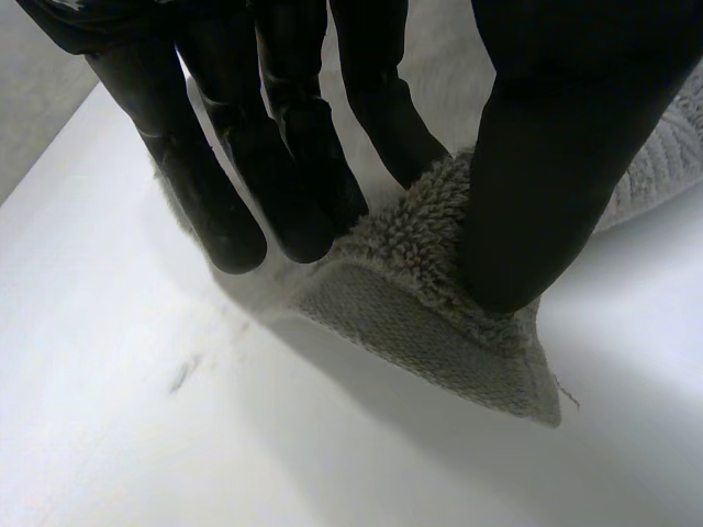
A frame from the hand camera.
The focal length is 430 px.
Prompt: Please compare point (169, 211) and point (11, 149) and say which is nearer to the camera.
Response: point (169, 211)

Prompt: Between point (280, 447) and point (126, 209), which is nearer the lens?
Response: point (280, 447)

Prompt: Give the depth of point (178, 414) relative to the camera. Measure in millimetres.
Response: 241

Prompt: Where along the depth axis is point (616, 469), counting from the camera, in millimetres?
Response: 138

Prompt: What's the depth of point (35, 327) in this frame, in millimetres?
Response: 379

